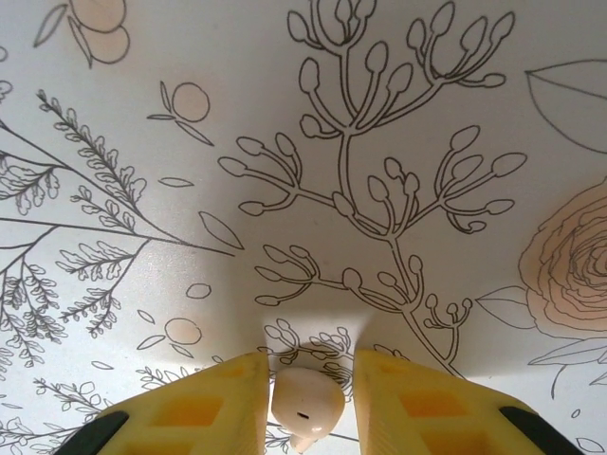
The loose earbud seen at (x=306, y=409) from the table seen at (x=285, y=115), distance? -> 6.5 cm
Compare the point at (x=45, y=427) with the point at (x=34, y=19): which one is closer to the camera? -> the point at (x=34, y=19)
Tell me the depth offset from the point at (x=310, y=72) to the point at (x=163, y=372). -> 3.6 cm
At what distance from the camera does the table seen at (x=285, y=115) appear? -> 6.5 cm
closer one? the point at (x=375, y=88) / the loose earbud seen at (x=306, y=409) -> the point at (x=375, y=88)
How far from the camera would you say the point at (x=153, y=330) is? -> 9.1 cm
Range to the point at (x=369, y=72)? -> 6.1 cm
